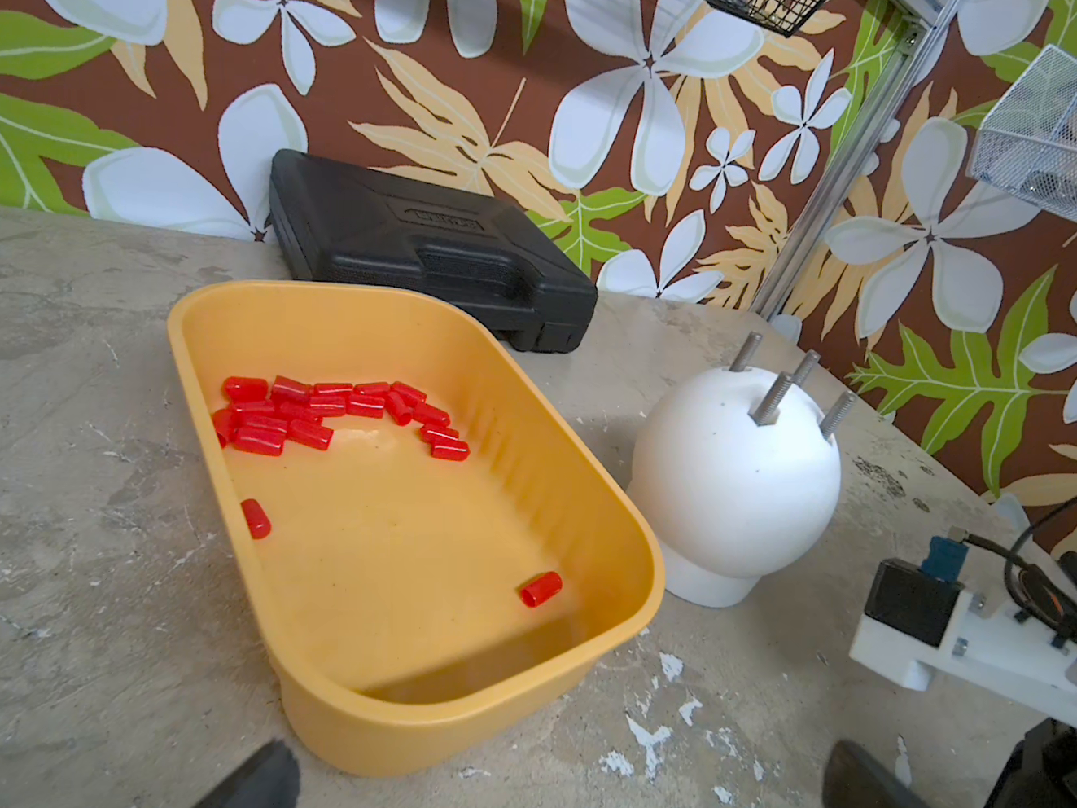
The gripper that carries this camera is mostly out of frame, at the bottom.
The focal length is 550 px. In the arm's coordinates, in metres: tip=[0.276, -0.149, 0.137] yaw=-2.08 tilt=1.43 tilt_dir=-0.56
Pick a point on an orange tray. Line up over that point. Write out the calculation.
Orange tray: at (434, 728)
Where the gripper would land: below the picture
Offset right in the picture ≈ -0.017 m
Offset up in the picture ≈ 0.039 m
Picture right, in the arm's axes = (cos(yaw), sin(yaw)) = (cos(-2.08), sin(-2.08)) = (-0.487, -0.873)
Picture up, in the arm's axes = (-sin(yaw), cos(yaw)) = (0.873, -0.487)
Move = offset right · picture right + offset up · picture up = -0.017 · (-0.487, -0.873) + 0.039 · (0.873, -0.487) = (0.042, -0.004) m
Goal = tip + move = (0.276, -0.149) + (0.042, -0.004) = (0.318, -0.153) m
Length of the move = √(0.042² + (-0.004)²) = 0.042 m
Already lined up (within 0.02 m)? 0.042 ≥ 0.02, so no
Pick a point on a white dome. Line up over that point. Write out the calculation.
White dome: at (735, 491)
Where the gripper would land: below the picture
Offset right in the picture ≈ 0.105 m
Offset up in the picture ≈ 0.170 m
Picture right, in the arm's axes = (cos(yaw), sin(yaw)) = (cos(-2.08), sin(-2.08)) = (-0.487, -0.873)
Picture up, in the arm's axes = (-sin(yaw), cos(yaw)) = (0.873, -0.487)
Move = offset right · picture right + offset up · picture up = 0.105 · (-0.487, -0.873) + 0.170 · (0.873, -0.487) = (0.097, -0.174) m
Goal = tip + move = (0.276, -0.149) + (0.097, -0.174) = (0.373, -0.323) m
Length of the move = √(0.097² + (-0.174)²) = 0.199 m
Already lined up (within 0.02 m)? 0.199 ≥ 0.02, so no
